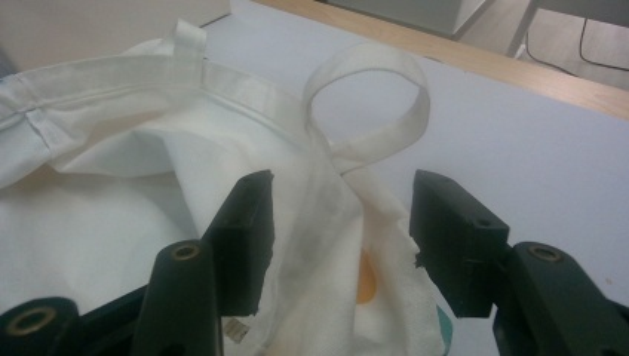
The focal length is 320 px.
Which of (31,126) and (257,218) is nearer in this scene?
(257,218)

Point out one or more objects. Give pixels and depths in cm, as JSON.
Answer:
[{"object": "looped white strap", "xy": [371, 104], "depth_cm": 33.1}]

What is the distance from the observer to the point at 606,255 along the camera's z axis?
21.2 cm

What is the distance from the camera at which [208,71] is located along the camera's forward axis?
26.1 centimetres

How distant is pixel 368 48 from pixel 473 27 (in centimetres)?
192.0

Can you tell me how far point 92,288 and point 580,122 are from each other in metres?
0.419

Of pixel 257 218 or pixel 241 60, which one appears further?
pixel 241 60

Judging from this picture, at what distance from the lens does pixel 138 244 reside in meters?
0.222

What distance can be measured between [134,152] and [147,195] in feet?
0.113

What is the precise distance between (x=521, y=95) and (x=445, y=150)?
12.5 cm

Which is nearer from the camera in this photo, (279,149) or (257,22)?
(279,149)

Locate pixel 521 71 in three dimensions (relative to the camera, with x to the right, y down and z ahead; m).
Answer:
(0.257, -0.131, 0.397)

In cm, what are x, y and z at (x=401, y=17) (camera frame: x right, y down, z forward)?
(44.9, -82.5, 165.0)

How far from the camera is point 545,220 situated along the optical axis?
0.760ft

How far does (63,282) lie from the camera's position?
0.673 feet

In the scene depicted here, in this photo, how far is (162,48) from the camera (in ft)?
0.821

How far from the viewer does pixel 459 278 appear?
0.251 ft

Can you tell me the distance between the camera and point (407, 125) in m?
0.207
